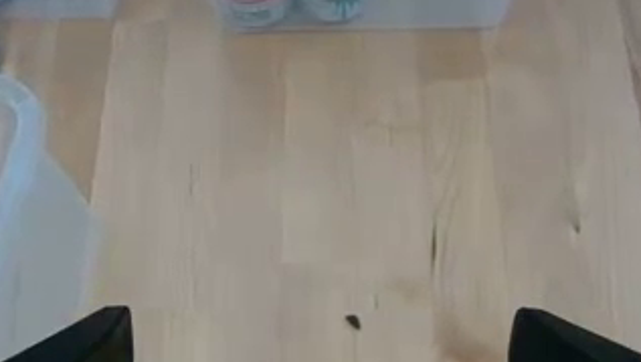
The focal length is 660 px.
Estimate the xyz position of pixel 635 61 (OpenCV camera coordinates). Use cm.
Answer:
(21.4, -8.1, 48.4)

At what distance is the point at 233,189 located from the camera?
0.461 m

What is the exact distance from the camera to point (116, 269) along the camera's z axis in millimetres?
440

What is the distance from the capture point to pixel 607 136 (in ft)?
1.511

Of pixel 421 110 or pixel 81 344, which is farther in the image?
pixel 421 110

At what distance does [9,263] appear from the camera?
307mm

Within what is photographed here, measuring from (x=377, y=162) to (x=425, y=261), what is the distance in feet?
0.255

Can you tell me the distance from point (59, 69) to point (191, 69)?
0.111 meters

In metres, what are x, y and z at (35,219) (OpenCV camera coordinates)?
(-0.154, 0.020, 0.335)

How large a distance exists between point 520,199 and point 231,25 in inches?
9.70

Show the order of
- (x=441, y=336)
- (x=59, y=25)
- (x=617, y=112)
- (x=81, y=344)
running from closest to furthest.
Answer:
(x=81, y=344) → (x=441, y=336) → (x=617, y=112) → (x=59, y=25)

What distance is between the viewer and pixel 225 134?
1.576 feet

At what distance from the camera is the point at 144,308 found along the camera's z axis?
1.404ft

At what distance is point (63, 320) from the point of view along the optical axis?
1.341 ft

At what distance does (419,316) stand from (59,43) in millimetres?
358

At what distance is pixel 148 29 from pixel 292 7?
4.91 inches

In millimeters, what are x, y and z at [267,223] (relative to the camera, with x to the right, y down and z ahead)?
(-38, 30, 449)

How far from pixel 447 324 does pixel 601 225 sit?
117 mm

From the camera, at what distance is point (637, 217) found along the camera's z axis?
0.436 m

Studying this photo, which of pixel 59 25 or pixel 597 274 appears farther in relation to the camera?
pixel 59 25

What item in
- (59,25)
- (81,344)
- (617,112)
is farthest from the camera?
(59,25)

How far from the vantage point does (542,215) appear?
17.31 inches

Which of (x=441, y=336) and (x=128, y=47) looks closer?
(x=441, y=336)
